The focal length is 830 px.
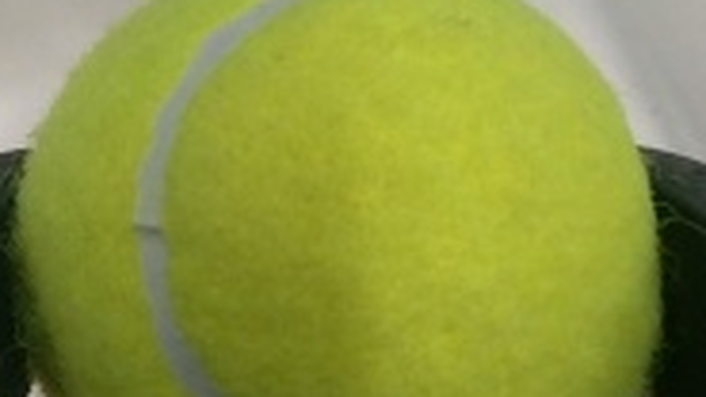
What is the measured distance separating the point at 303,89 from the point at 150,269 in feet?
0.07

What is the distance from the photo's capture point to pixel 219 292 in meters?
0.07

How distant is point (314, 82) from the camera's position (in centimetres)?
7.4

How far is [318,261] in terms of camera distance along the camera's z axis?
71mm

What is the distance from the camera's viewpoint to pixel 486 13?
82mm

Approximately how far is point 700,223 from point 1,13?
19.9 cm

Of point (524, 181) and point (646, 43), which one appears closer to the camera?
point (524, 181)

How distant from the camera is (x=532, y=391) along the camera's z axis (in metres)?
0.08

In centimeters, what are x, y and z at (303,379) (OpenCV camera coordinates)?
(-0.4, 1.6, 7.1)

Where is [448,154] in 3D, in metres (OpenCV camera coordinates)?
(0.008, -0.004, 0.075)

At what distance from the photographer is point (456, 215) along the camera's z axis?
7.4 cm

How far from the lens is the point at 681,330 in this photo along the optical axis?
0.305 ft

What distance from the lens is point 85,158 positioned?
7.6 centimetres

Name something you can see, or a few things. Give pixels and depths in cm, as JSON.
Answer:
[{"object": "tennis ball", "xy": [333, 257], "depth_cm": 7.2}]

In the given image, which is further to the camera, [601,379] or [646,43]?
[646,43]

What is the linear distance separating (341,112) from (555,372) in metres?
0.03
